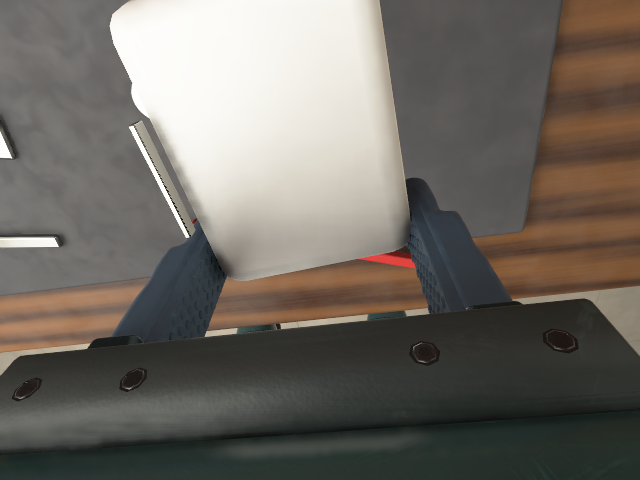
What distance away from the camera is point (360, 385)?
0.06 m

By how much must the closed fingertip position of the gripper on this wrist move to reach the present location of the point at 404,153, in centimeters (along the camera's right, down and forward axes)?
(7.9, -6.7, 17.6)

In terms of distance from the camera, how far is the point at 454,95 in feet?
0.98

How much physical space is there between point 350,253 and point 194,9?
8.0cm

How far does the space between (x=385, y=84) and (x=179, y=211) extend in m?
0.07

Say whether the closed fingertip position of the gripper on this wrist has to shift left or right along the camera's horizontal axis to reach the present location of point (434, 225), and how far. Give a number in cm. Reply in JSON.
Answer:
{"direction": "right", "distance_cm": 3.7}

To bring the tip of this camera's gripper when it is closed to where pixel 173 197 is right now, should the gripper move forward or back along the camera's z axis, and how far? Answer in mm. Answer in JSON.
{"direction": "back", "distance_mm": 45}

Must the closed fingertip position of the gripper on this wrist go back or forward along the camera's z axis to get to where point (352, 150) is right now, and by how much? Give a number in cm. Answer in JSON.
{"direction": "back", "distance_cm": 4.9}

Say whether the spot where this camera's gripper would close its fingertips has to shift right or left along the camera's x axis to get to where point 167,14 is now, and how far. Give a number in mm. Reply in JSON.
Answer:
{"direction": "left", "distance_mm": 35}

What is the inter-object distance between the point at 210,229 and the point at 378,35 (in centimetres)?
7.5

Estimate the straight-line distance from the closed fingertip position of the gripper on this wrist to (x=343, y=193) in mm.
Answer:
44

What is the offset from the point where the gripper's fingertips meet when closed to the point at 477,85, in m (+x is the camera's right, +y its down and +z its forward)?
(0.132, -0.115, 0.143)

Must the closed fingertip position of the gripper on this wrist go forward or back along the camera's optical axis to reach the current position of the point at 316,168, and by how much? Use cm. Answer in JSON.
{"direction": "back", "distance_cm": 4.6}

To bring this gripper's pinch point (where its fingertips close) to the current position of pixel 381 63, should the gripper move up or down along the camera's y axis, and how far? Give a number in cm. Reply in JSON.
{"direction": "up", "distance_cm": 3.5}

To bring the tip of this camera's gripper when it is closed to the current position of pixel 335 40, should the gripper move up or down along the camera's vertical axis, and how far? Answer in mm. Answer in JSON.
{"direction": "up", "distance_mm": 38}

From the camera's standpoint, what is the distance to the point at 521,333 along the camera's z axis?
5.8 cm

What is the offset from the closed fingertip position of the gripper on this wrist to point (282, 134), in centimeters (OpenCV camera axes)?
(-0.8, -1.8, -5.1)

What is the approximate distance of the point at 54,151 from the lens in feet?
1.09

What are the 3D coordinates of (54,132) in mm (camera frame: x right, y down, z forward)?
(-238, -97, 323)

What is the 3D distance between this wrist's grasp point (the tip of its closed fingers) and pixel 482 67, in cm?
22.8
